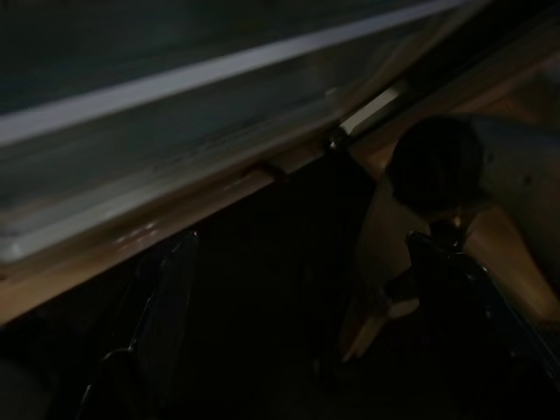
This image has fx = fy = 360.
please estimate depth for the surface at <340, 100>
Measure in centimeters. Close to 51.6 cm.
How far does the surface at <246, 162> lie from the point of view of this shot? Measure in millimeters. 486 mm, roughly.
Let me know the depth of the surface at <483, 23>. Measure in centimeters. About 37.2 cm from the camera.
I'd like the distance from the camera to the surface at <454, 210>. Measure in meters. Maybe 0.327 m.
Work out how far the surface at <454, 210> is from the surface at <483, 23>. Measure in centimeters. I get 20.9 cm.
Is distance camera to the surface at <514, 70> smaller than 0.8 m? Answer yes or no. yes
